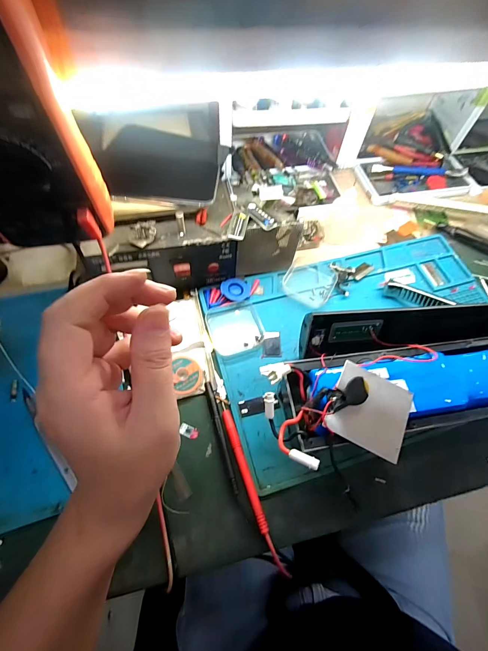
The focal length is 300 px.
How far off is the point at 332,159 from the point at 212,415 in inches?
18.21

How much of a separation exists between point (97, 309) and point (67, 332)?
1.6cm

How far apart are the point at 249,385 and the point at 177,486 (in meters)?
0.12

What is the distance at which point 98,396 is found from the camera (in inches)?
5.50

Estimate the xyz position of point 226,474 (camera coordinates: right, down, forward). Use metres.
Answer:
(-0.017, 0.144, 0.287)

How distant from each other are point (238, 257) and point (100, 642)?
1.04 metres

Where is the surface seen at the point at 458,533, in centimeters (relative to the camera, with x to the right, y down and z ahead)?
(70.5, 68.3, 96.8)

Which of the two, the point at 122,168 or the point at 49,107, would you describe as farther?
the point at 122,168

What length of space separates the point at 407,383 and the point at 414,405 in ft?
0.06

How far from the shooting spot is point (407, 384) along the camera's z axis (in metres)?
0.28

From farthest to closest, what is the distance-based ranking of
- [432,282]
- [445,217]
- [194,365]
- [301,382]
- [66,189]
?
[445,217], [432,282], [194,365], [301,382], [66,189]

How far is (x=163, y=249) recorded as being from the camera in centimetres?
31.0

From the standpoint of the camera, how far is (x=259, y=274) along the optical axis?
1.303ft

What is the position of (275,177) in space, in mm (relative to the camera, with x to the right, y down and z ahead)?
(52, -244, 487)

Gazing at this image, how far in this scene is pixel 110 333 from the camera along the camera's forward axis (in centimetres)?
17.3

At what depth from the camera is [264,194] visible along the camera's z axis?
47.6 cm

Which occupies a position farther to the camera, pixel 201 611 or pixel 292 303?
pixel 201 611

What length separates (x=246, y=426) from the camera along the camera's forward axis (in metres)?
0.31

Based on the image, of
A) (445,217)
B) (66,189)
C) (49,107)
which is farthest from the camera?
(445,217)

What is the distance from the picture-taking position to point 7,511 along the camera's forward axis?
0.28 meters

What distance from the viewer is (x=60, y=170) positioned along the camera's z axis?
0.612ft

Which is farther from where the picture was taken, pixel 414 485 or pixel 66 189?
pixel 414 485

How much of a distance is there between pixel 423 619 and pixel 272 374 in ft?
1.62
